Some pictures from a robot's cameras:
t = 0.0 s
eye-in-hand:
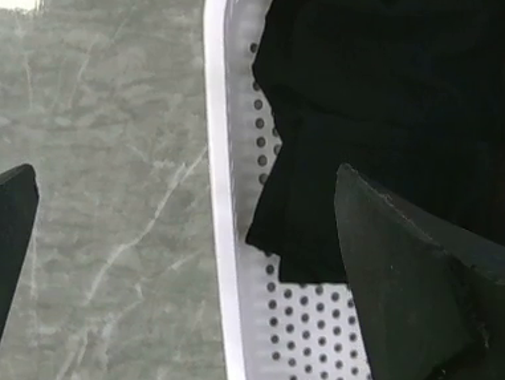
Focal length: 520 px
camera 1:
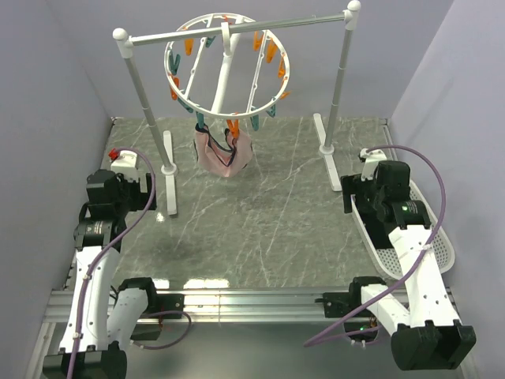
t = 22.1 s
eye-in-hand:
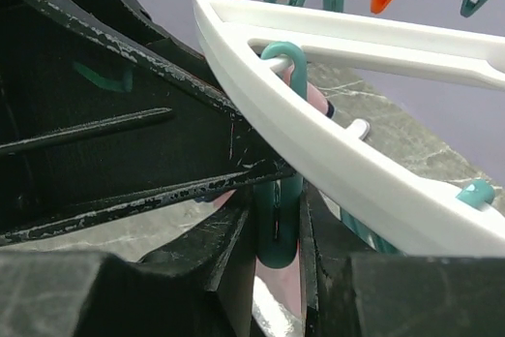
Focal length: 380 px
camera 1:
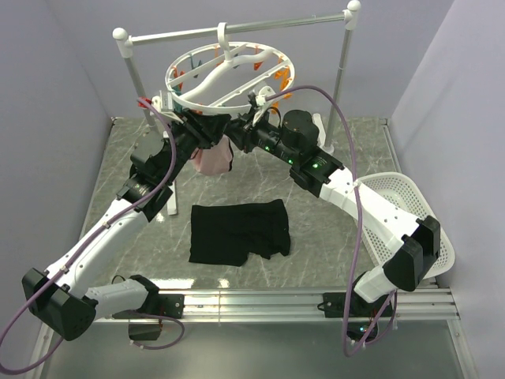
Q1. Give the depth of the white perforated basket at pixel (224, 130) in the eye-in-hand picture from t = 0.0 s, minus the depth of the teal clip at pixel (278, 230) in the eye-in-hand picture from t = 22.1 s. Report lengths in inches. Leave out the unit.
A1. 4.8

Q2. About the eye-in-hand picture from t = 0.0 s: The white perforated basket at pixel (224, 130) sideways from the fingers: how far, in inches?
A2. right by 0.6

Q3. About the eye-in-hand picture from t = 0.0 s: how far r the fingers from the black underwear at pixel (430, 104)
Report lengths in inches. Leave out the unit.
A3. 8.7

